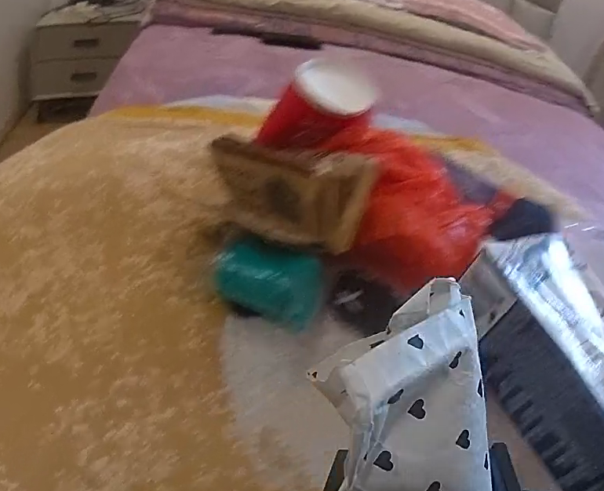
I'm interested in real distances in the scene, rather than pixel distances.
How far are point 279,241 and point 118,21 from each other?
6.241 ft

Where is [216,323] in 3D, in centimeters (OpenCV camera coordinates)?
(-4.1, 3.5, 22.4)

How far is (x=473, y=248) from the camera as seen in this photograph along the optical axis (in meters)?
0.221

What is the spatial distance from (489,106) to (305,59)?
0.555 m

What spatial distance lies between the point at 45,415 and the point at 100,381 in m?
0.029

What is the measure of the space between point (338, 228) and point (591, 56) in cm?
292.1

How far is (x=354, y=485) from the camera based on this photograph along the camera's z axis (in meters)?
0.068

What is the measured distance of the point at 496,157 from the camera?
426 millimetres

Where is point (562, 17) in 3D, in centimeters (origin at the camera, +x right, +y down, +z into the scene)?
(132.3, -135.9, 221.4)

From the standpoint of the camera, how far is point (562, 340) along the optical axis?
12.7 centimetres

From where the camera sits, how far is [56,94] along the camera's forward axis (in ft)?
5.958

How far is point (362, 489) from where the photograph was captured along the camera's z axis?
0.067m

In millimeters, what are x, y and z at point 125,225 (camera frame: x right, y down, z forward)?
(-100, -15, 261)

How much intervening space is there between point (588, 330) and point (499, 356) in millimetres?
32

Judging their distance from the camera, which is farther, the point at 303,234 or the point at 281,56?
the point at 281,56

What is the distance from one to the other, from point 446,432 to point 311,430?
0.429ft

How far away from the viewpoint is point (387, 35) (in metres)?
1.478

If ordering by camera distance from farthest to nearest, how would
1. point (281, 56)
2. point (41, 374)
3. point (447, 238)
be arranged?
1. point (281, 56)
2. point (447, 238)
3. point (41, 374)

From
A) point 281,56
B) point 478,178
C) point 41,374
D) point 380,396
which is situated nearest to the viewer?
point 380,396

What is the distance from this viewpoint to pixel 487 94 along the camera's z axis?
4.746 feet

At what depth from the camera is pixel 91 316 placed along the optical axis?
21.3cm

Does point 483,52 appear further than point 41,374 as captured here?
Yes

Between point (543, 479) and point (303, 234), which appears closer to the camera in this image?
point (543, 479)
